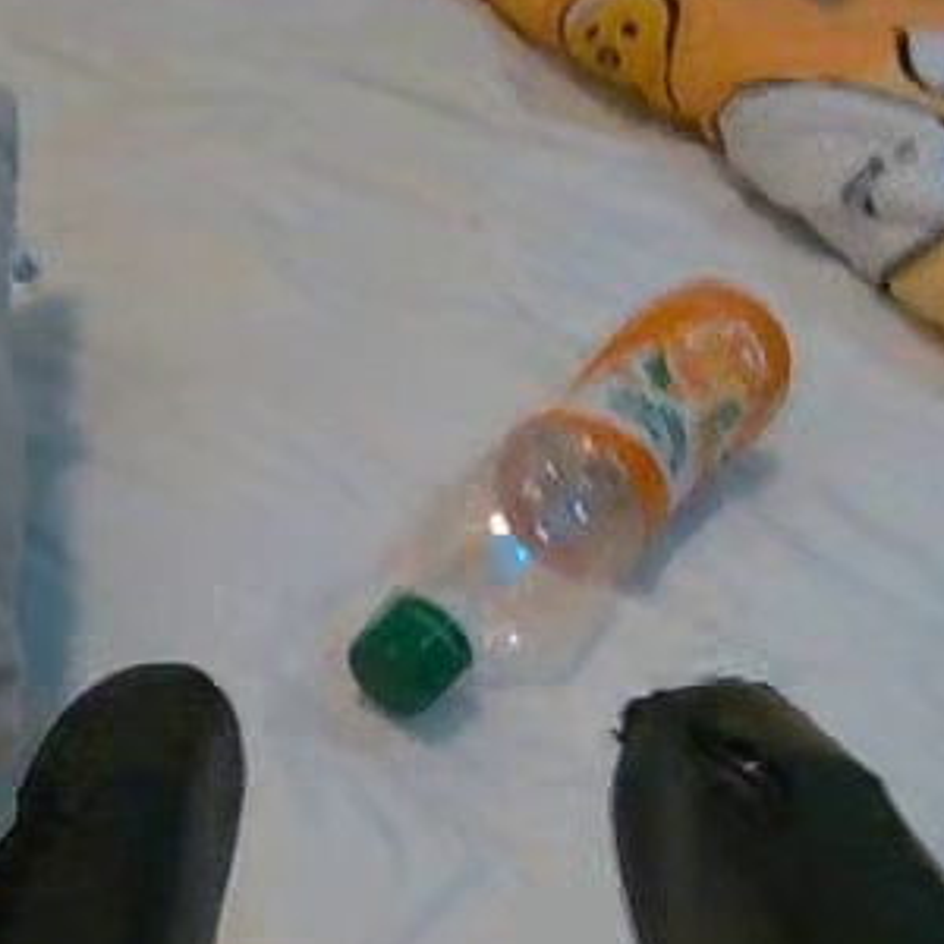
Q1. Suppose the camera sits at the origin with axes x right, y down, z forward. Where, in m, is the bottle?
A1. (0.056, -0.022, 0.394)

